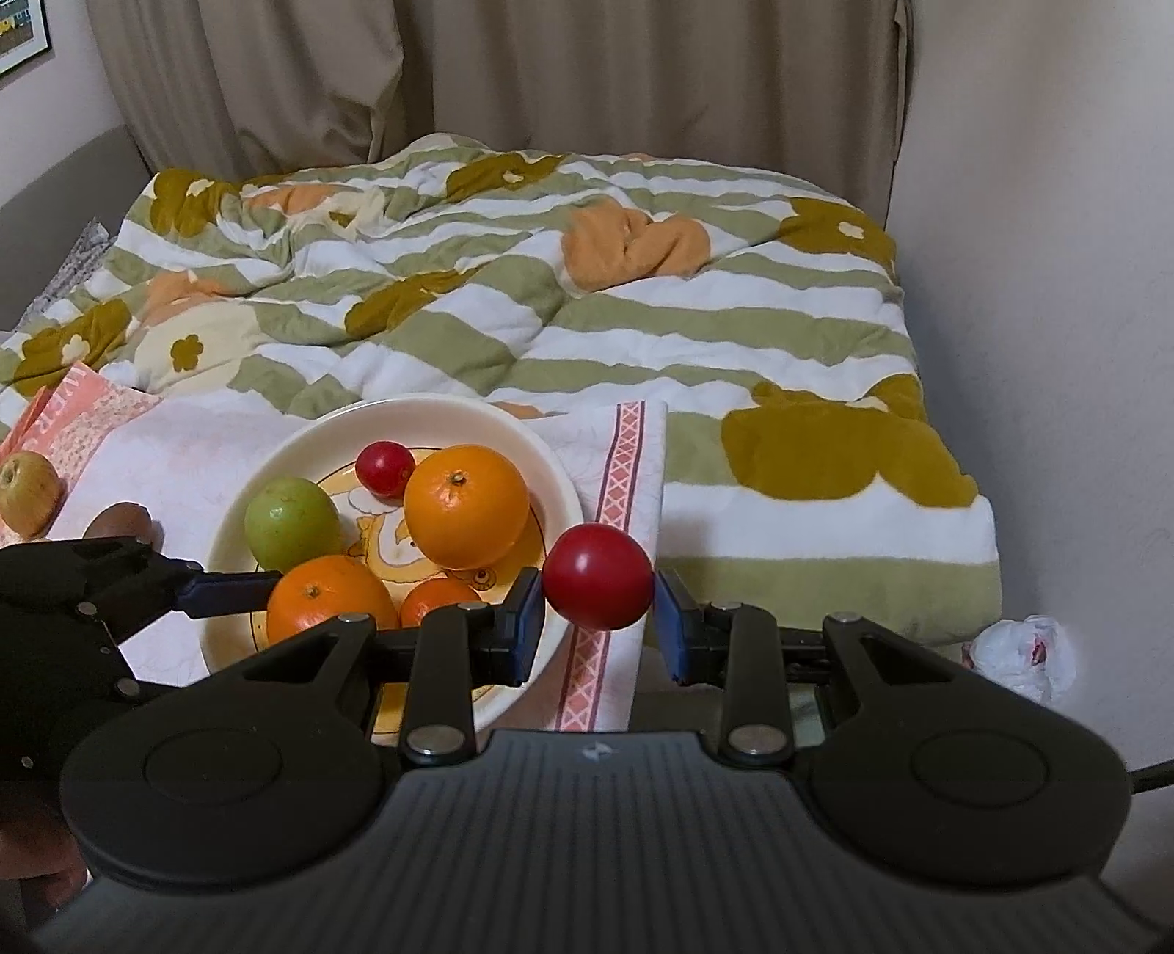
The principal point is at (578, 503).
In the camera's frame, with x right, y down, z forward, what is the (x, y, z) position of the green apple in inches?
(-5.6, 1.3, 9.0)
